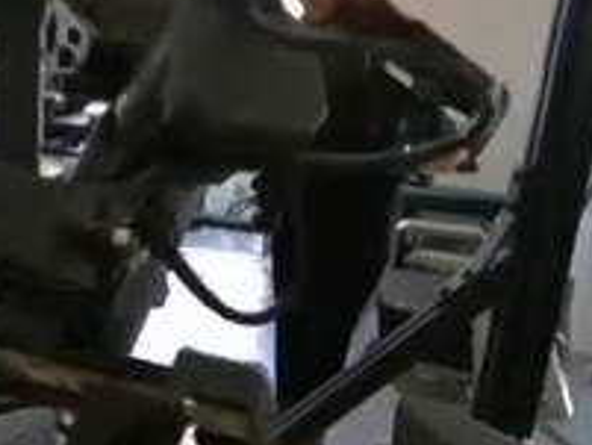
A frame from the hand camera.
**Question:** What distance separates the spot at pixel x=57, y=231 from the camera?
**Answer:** 33.1 centimeters.

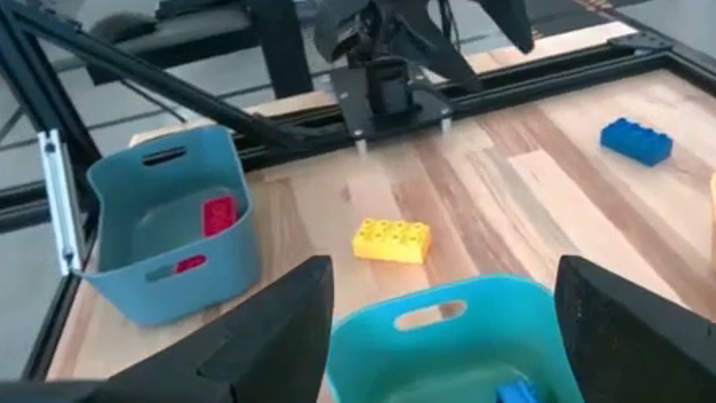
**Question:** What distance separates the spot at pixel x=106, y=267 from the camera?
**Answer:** 47.3 centimeters.

